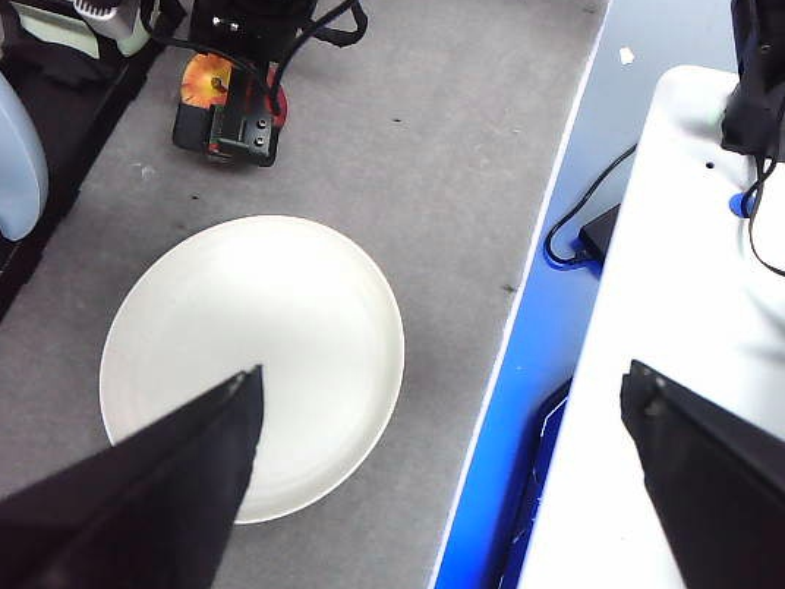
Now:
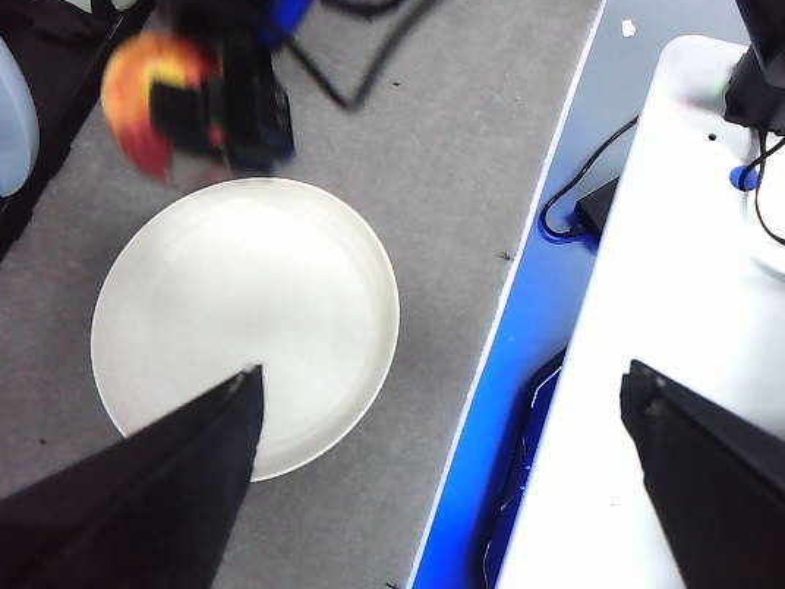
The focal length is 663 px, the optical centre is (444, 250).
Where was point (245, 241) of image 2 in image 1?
[251, 278]
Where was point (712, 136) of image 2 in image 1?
[710, 165]
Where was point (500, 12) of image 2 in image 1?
[497, 48]
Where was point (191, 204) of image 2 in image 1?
[197, 243]
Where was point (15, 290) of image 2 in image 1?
[24, 332]
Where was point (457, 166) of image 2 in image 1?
[459, 199]
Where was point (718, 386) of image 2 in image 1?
hidden
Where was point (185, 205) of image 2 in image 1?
[192, 244]
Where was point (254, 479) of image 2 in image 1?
[262, 518]
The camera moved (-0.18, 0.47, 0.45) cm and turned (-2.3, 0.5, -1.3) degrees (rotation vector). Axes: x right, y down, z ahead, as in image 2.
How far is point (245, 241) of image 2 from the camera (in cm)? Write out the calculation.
In image 1: (251, 278)
Lens distortion: small
Corrected for the turn = (251, 278) rotated by (2.3, -0.5, 1.3) degrees = (245, 247)
Shift in y = 247 - 241 = 6 px, too small to triangulate
Estimated depth ≈ 46.8 cm
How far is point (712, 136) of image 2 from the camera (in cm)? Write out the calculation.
In image 1: (710, 165)
Lens distortion: small
Corrected for the turn = (710, 165) rotated by (2.3, -0.5, 1.3) degrees = (707, 144)
Shift in y = 144 - 136 = 8 px, too small to triangulate
Estimated depth ≈ 47.7 cm
